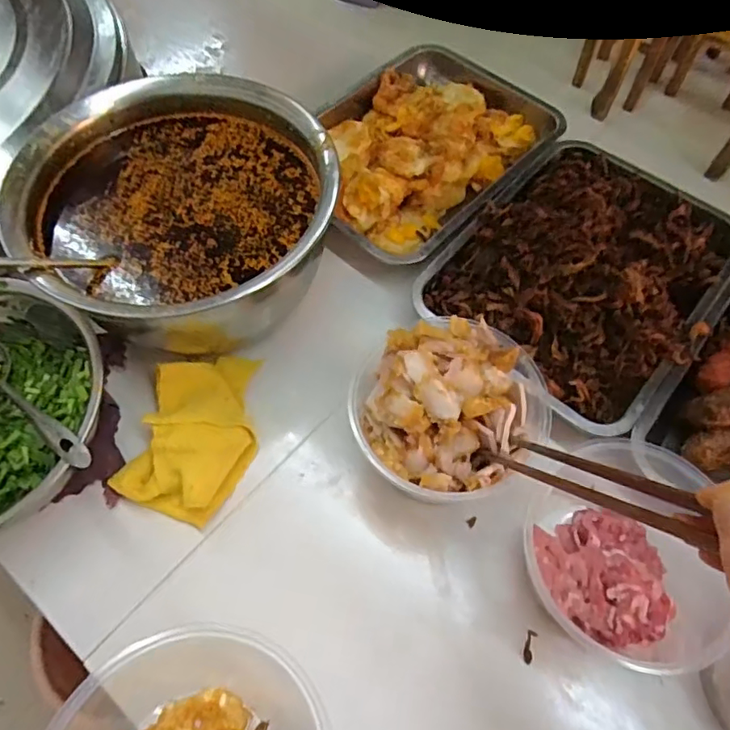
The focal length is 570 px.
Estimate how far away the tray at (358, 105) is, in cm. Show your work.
Edges: (334, 225), (497, 74)
Physical size: about 29.0 cm
Size in the image = sqrt((497 - 334)^2 + (225 - 74)^2) = 222 px
Depth = focal length * physical size / size in the image = 570 * 29.0 / 222 = 74.5 cm
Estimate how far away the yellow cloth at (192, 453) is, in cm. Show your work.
Edges: (237, 356), (169, 517)
Physical size: about 16.8 cm
Size in the image = sqrt((237 - 169)^2 + (517 - 356)^2) = 175 px
Depth = focal length * physical size / size in the image = 570 * 16.8 / 175 = 54.7 cm
